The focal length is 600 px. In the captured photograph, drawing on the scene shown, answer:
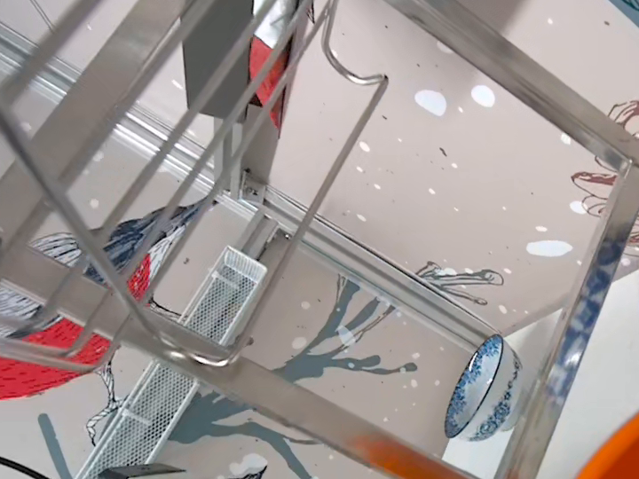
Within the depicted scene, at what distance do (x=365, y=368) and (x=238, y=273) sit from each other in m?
0.209

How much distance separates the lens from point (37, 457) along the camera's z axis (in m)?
0.797

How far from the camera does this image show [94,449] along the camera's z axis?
803 millimetres

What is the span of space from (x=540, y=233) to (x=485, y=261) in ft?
0.389

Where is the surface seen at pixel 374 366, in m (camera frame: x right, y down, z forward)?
(0.081, 0.173, 0.875)

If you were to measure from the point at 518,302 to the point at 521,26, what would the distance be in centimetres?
40.5

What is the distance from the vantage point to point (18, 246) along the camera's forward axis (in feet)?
0.658

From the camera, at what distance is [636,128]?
456mm

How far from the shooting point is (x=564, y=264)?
652 millimetres

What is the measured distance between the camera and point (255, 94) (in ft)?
1.400

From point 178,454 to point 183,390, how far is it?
0.082 meters

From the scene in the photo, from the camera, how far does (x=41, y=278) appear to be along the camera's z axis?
0.212 meters

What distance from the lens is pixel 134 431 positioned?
0.777 m

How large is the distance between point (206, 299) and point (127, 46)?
0.623 metres

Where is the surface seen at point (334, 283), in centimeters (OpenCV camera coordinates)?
(2.8, 6.2, 90.8)

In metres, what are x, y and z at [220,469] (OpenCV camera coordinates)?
(-0.119, 0.278, 0.809)

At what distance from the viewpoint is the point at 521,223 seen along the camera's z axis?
64.4 cm
